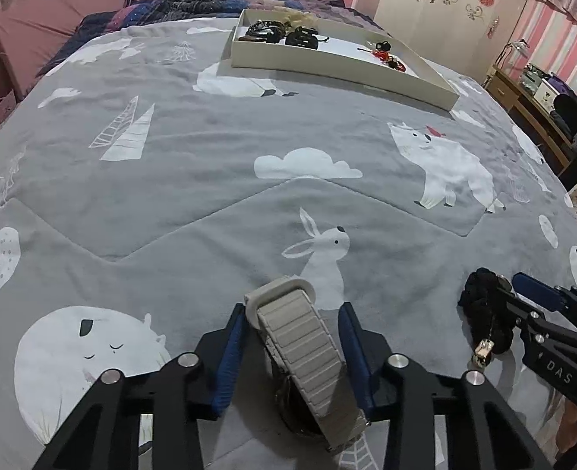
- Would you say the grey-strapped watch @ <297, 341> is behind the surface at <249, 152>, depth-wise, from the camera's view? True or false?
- False.
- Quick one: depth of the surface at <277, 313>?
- Approximately 92 millimetres.
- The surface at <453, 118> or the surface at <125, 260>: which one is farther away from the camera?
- The surface at <453, 118>.
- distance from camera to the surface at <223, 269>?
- Approximately 140 millimetres.
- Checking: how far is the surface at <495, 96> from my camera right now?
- Approximately 1597 millimetres.
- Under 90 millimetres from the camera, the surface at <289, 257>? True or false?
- False.
